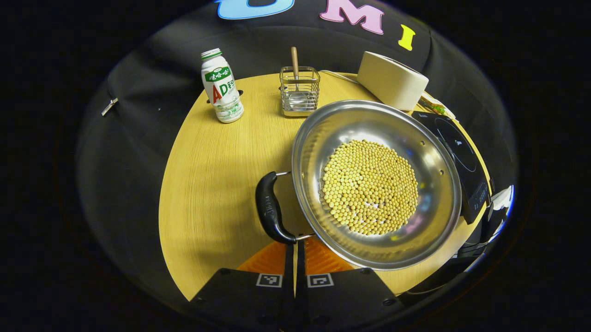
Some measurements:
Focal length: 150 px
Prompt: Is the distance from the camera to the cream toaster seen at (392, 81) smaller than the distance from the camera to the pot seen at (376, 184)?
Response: No

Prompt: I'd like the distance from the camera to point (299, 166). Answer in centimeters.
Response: Roughly 14.8 centimeters

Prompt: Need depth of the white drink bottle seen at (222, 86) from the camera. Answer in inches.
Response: Roughly 8.1 inches

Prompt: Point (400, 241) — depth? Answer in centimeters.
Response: Roughly 14.5 centimeters

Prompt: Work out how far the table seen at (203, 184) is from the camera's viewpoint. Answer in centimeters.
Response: Roughly 20.9 centimeters

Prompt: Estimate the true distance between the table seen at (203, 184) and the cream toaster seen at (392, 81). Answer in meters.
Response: Roughly 0.519 meters

